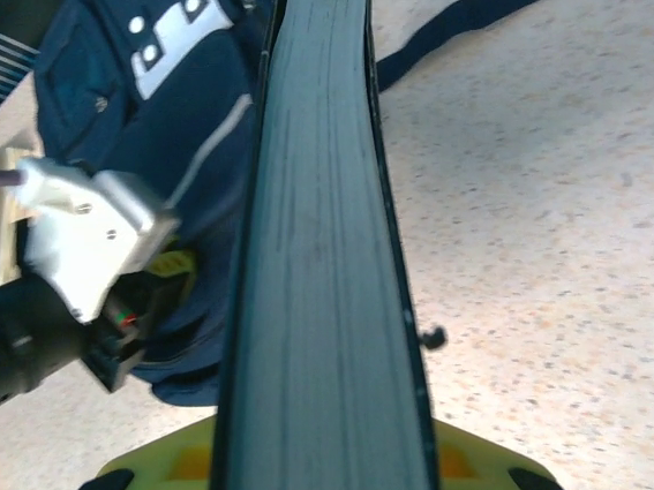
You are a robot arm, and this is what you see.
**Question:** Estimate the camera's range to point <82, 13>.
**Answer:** Approximately 43.0 centimeters

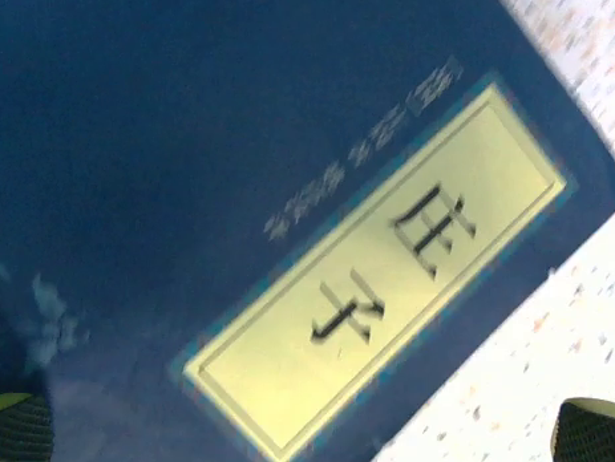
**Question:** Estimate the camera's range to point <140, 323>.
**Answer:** Approximately 10.2 centimeters

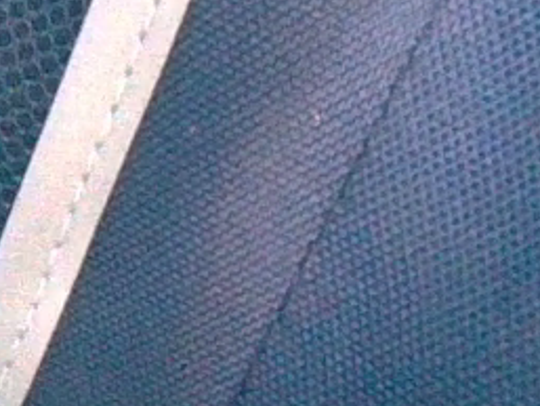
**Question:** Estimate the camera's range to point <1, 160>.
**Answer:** Approximately 9.4 centimeters

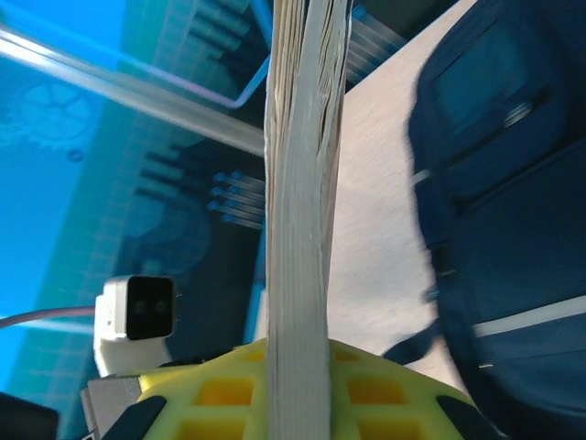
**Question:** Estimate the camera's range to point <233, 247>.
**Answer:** Approximately 83.3 centimeters

